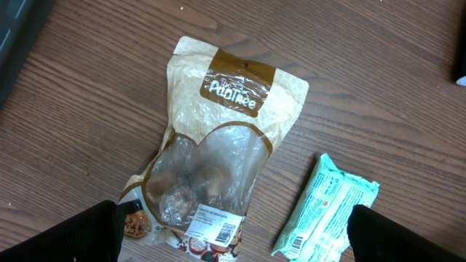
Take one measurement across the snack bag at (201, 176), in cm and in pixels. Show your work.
True size ≈ 20.8 cm
Edge pixels: (176, 247), (244, 60)
Size in the image = sqrt((244 - 176)^2 + (247 - 60)^2) = 199 px
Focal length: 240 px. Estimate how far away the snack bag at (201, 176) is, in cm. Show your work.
Depth = focal length * true size / size in the image = 240 * 20.8 / 199 = 25.1 cm
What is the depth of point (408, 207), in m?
0.291
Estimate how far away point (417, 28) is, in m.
0.289
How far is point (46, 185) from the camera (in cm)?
25.7
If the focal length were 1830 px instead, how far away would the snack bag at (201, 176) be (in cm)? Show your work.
Depth = focal length * true size / size in the image = 1830 * 20.8 / 199 = 191.3 cm
